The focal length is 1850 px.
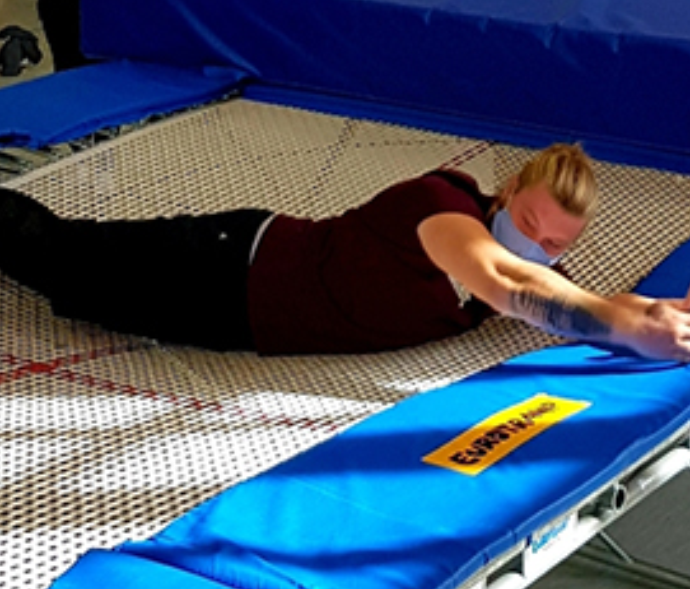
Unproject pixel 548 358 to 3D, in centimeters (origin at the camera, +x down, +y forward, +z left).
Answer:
(13, 364, -40)

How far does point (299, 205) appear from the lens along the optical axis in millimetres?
4837

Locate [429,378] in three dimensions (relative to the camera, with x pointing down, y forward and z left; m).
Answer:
(0.17, 3.74, -0.17)

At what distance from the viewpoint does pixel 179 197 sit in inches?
195

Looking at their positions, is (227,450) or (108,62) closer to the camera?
(227,450)

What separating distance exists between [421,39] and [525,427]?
242 cm

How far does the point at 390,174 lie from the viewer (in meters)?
5.09

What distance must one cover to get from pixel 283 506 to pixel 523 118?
2.56 metres

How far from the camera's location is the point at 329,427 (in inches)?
138

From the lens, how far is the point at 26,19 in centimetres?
1038

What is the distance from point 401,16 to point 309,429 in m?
2.32

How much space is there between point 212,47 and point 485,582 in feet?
11.3

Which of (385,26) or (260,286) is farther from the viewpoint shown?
(385,26)

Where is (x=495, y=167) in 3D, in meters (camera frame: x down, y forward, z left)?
(-0.35, 5.13, -0.42)

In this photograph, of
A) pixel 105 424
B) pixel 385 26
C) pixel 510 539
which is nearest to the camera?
pixel 510 539

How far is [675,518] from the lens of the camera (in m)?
4.47

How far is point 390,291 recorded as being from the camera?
3.79 metres

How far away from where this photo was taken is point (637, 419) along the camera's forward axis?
10.8 feet

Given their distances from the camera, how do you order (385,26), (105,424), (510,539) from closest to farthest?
(510,539), (105,424), (385,26)

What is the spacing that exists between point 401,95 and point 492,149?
19.5 inches

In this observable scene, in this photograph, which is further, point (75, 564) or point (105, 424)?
point (105, 424)

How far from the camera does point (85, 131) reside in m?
5.52

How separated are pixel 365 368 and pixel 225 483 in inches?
24.4
